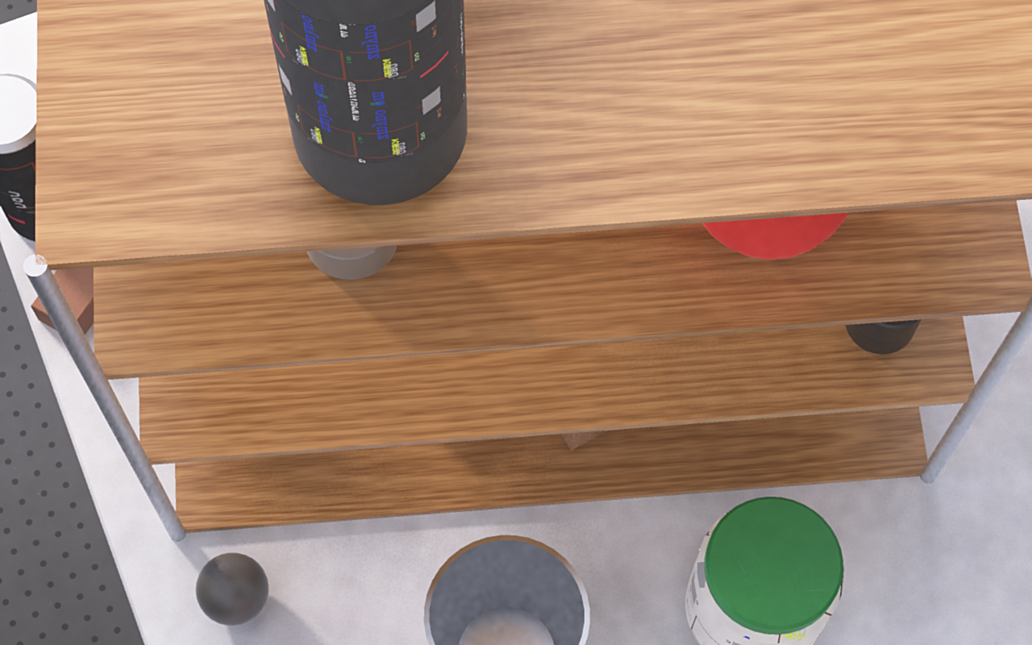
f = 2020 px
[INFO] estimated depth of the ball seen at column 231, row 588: 116.8 cm
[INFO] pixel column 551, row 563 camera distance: 112.6 cm
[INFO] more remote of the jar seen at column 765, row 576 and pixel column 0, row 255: pixel column 0, row 255
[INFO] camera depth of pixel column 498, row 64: 88.6 cm
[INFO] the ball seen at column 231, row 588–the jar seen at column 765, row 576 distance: 30.7 cm
